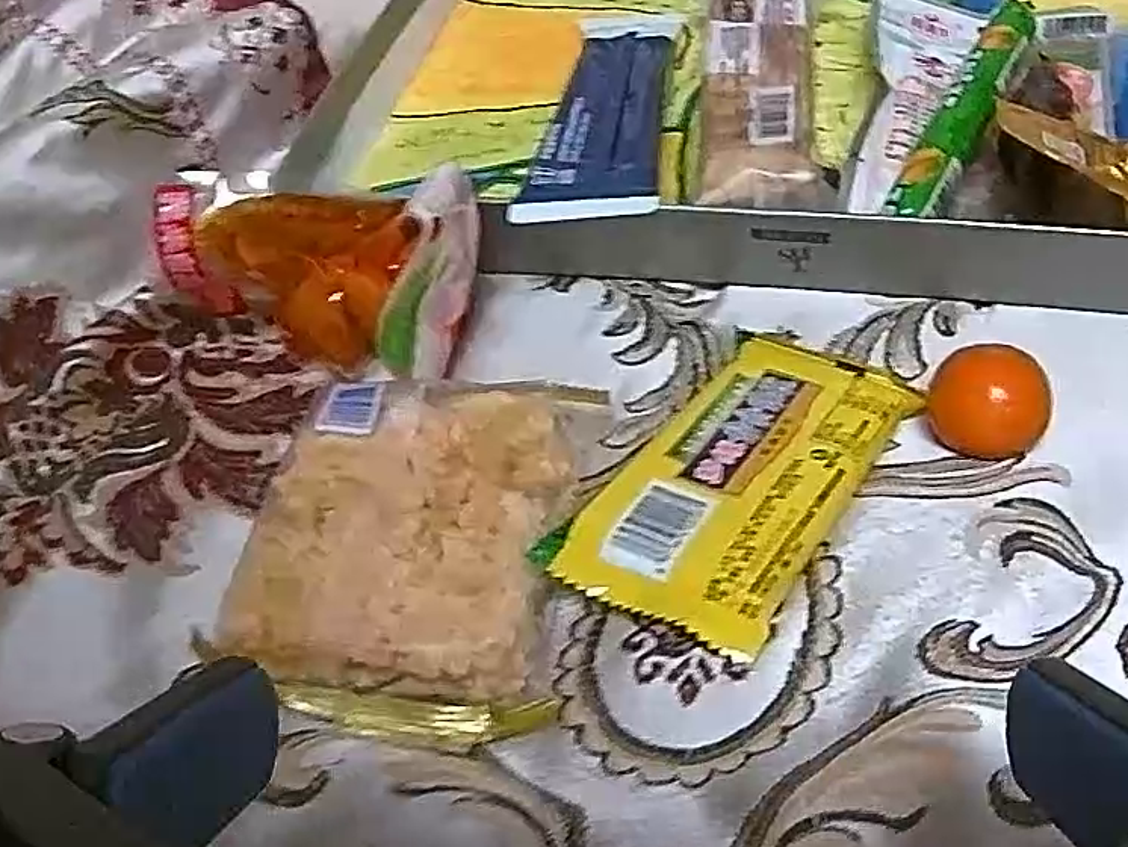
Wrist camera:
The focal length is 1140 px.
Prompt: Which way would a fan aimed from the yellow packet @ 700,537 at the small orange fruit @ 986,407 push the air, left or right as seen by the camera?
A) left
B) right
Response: B

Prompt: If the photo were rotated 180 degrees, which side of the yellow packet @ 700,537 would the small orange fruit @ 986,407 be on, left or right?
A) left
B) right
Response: A

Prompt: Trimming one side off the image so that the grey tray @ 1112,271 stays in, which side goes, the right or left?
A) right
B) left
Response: B

